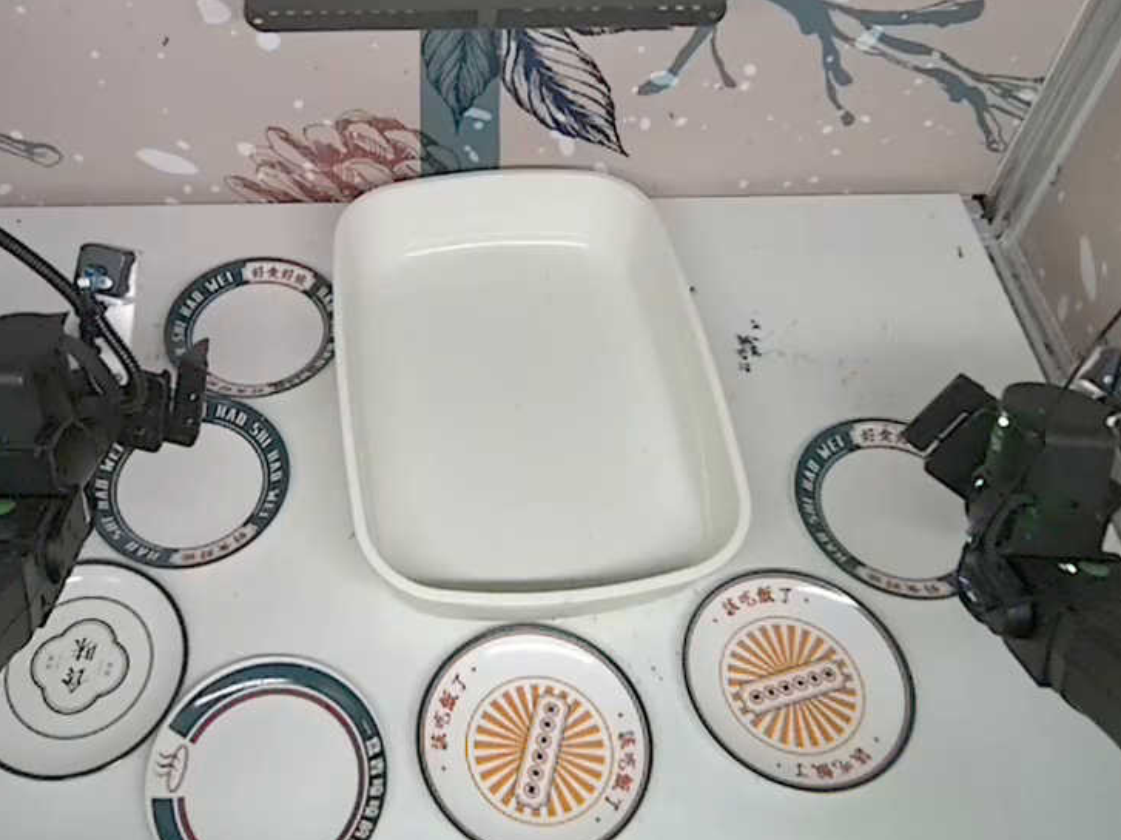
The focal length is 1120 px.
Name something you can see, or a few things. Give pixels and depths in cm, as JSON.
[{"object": "white plastic bin", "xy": [538, 413], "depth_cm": 105.3}]
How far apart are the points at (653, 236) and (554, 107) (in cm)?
18.7
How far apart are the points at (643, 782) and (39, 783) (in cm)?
45.6
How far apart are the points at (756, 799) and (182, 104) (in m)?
0.841
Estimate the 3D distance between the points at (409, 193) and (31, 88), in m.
0.407
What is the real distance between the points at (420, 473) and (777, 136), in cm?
55.4
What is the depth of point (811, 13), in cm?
110.4
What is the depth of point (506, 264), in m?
1.169
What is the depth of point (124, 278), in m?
0.735
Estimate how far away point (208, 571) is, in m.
0.941
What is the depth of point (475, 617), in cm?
93.3
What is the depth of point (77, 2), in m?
1.078
